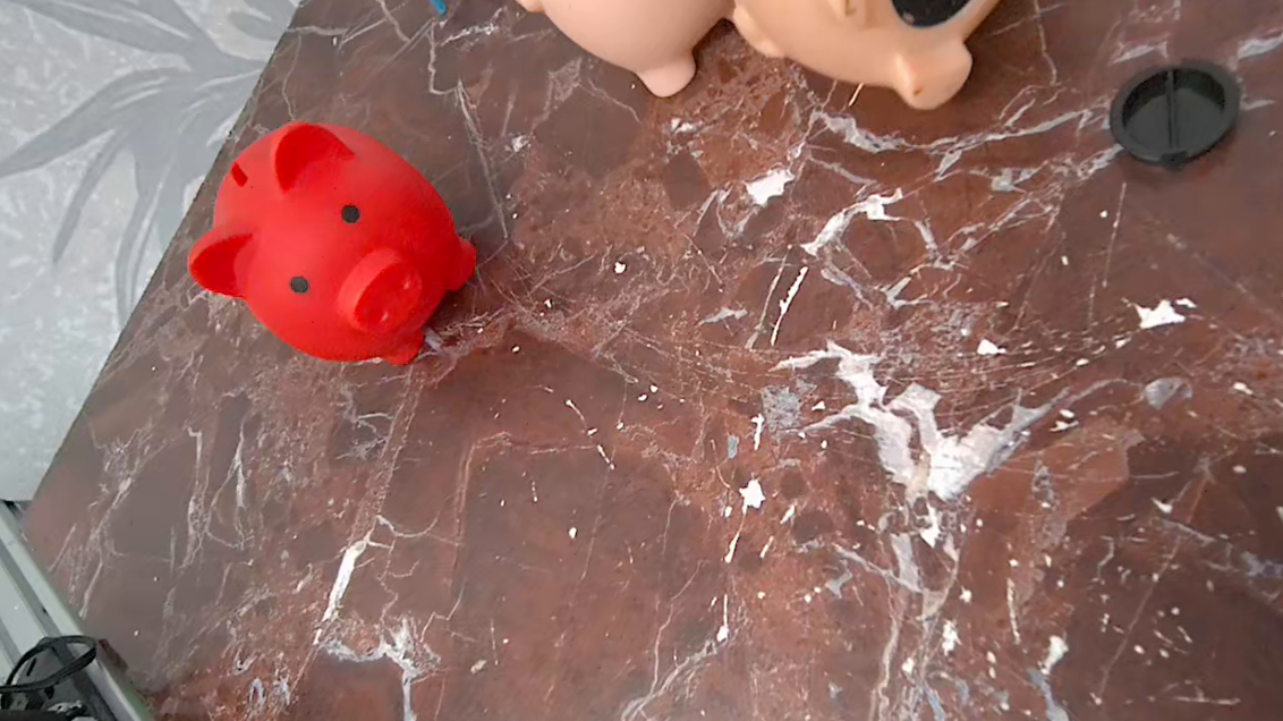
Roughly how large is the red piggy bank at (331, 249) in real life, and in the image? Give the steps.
Actual span ≈ 9.4 cm
Endpoints: (275, 333), (395, 154)
Apparent span = √((395 − 275)² + (333 − 154)²) = 216 px
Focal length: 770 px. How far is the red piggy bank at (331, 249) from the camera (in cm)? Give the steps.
Depth = focal length × actual span ÷ apparent span = 770 × 9.4 ÷ 216 = 33.5 cm
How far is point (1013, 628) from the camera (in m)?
0.22
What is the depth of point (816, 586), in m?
0.26
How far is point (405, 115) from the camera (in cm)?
50.5
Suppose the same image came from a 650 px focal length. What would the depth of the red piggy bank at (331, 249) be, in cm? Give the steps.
Depth = focal length × actual span ÷ apparent span = 650 × 9.4 ÷ 216 = 28.3 cm
